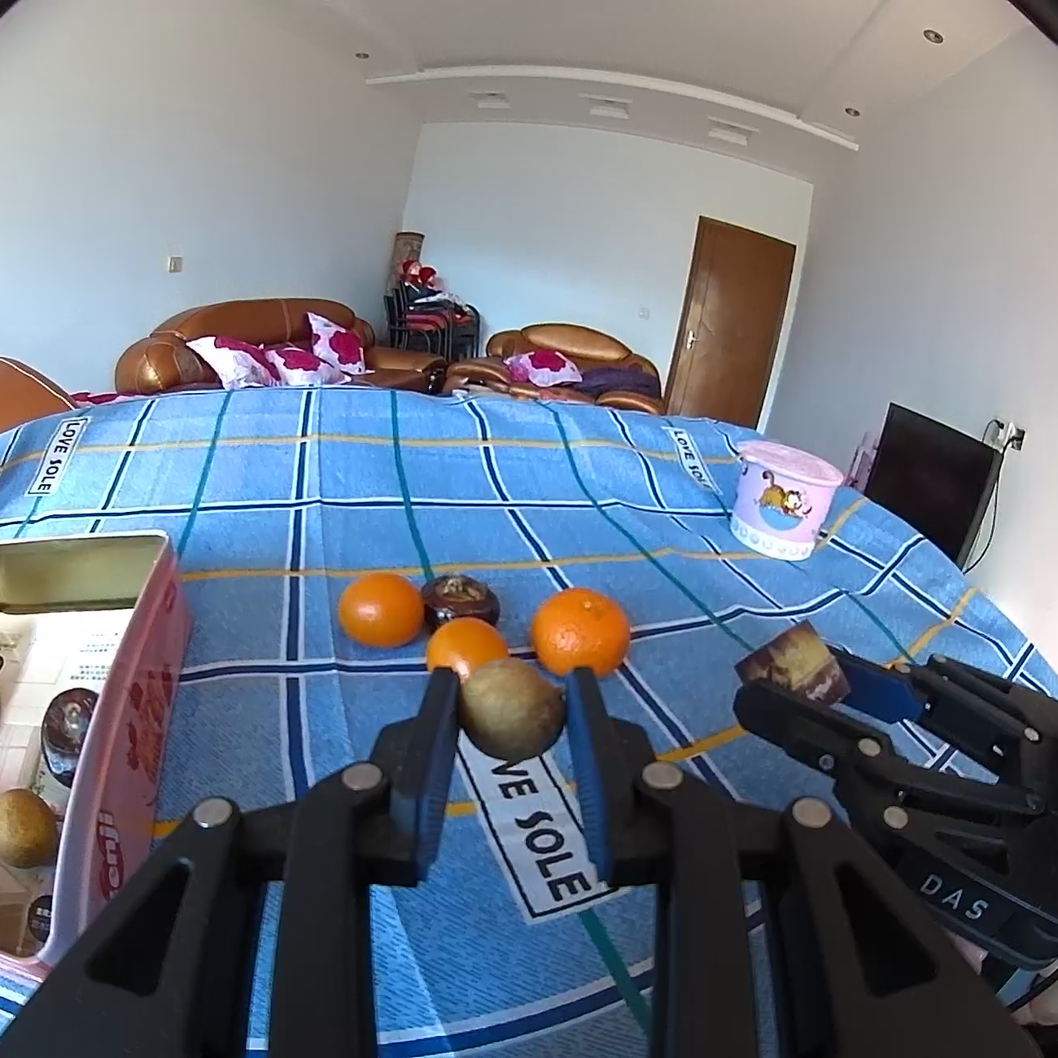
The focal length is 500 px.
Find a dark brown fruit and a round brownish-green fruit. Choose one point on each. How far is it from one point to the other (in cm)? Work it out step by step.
Dark brown fruit: at (451, 596), depth: about 23.9 cm
Round brownish-green fruit: at (509, 710), depth: about 10.6 cm
Difference in the image plane: about 3.2 cm
Depth difference = 23.9 - 10.6 = 13.3 cm
Total distance = sqrt(difference in the image plane^2 + depth difference^2) = sqrt(3.2^2 + 13.3^2) = 13.7 cm
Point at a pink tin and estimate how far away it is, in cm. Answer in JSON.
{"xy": [785, 487], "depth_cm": 36.7}
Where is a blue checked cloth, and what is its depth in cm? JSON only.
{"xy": [283, 494], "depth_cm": 32.5}
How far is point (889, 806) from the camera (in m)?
0.083
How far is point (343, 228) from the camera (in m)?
3.051
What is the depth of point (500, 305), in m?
3.930
